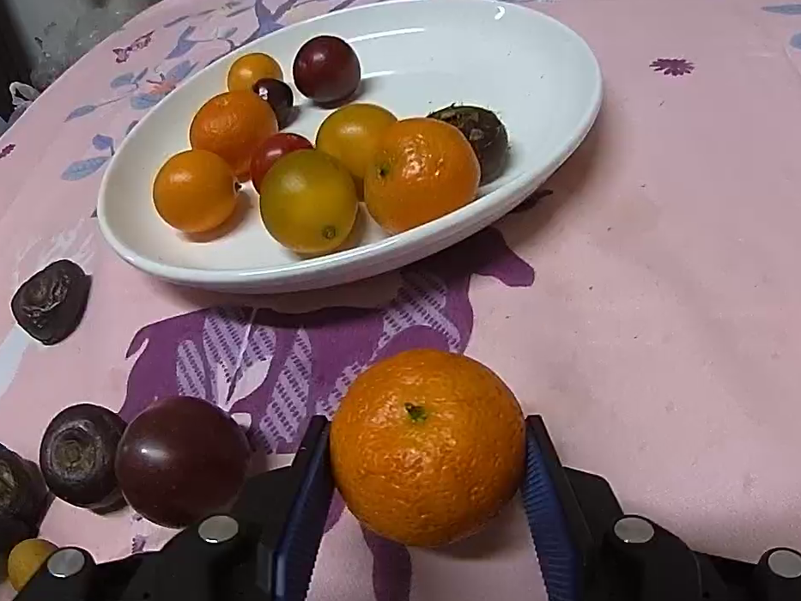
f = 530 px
[INFO] breadth of the orange located at [427, 430]: 4 centimetres.
[INFO] depth to the plate: 30 centimetres.
[INFO] true distance the orange located at [427, 430] to the plate located at [427, 54]: 27 centimetres.
